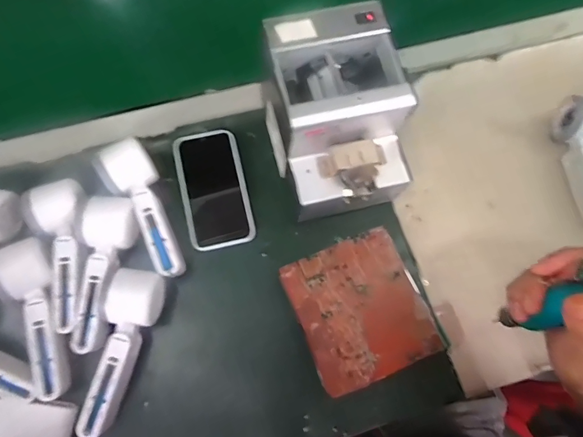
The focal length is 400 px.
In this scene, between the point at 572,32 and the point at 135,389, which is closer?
the point at 135,389

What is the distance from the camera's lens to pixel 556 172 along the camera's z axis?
530 mm

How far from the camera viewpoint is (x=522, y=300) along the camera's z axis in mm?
329

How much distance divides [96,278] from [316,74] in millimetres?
309

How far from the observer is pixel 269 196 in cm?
48.7

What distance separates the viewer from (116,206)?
0.43 meters

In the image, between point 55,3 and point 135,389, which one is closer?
point 135,389

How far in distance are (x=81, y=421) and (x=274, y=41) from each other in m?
0.41

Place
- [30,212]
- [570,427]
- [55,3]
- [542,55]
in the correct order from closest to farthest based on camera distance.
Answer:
[570,427]
[30,212]
[542,55]
[55,3]

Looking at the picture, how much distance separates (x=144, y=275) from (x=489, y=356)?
1.298 ft

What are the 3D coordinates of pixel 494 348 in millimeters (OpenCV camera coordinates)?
(234, 150, 470)

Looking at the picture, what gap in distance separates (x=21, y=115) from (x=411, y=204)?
1.03 metres

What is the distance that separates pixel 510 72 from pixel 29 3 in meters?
1.13

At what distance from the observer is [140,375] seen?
17.45 inches

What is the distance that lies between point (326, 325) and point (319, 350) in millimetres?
26

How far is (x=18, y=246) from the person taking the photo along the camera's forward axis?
1.350 feet

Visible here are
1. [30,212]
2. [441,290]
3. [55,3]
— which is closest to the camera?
[30,212]

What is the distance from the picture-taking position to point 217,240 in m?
0.47

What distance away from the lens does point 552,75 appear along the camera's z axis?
0.56 m

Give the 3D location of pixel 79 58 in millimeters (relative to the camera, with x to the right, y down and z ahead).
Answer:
(-608, -459, 1143)

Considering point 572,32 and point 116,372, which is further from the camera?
point 572,32

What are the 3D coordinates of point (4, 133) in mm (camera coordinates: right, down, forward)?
(-726, -216, 1001)

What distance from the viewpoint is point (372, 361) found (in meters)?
0.41
